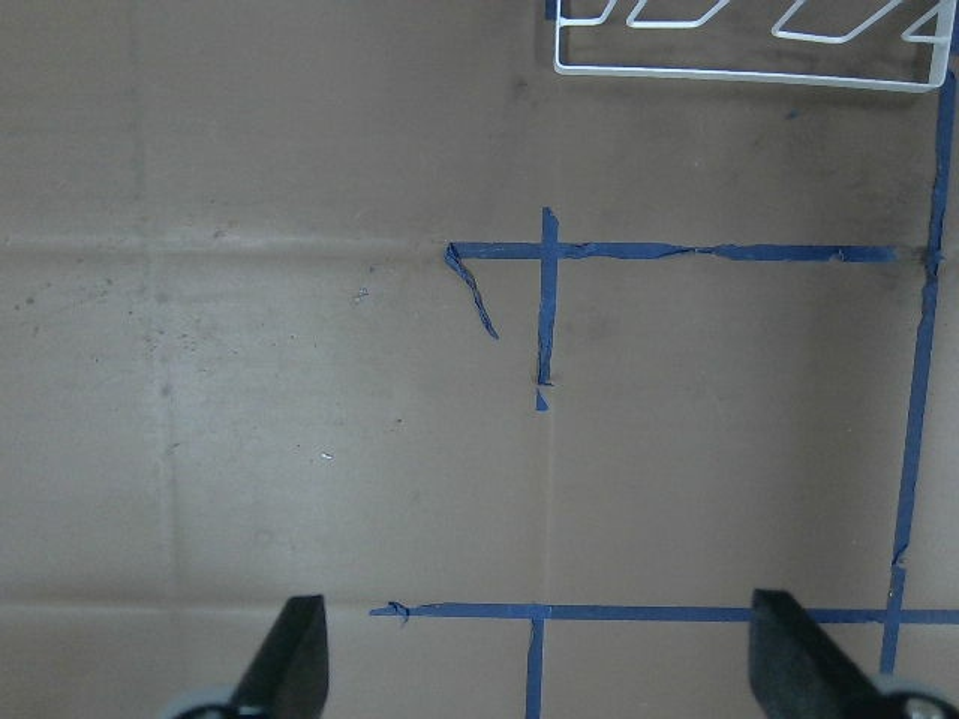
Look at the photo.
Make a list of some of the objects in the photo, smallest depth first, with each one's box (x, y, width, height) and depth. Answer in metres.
1. blue tape: [881, 72, 75, 601], 0.430 m
2. blue tape: [536, 207, 23, 179], 0.431 m
3. blue tape: [445, 244, 54, 95], 0.435 m
4. blue tape: [901, 610, 58, 15], 0.467 m
5. blue tape: [524, 619, 21, 100], 0.475 m

